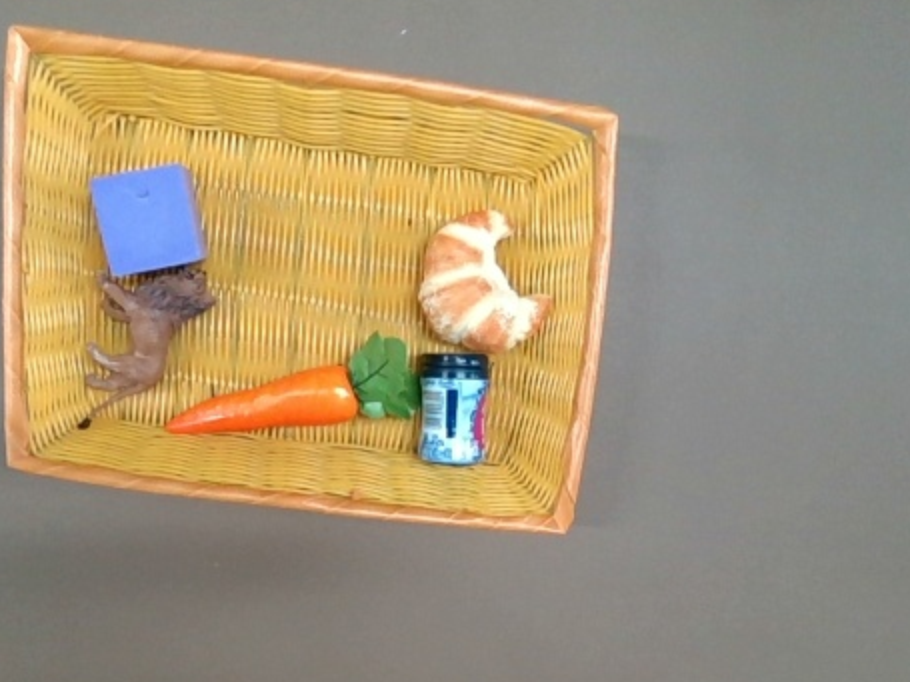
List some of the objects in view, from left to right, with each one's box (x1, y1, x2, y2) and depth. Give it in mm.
- yellow wicker basket: [4, 28, 618, 532], 559 mm
- brown lion figurine: [78, 268, 216, 428], 539 mm
- blue block: [90, 164, 206, 276], 499 mm
- orange toy carrot: [166, 334, 420, 434], 547 mm
- croissant: [418, 210, 552, 354], 530 mm
- blue jar: [418, 354, 490, 466], 538 mm

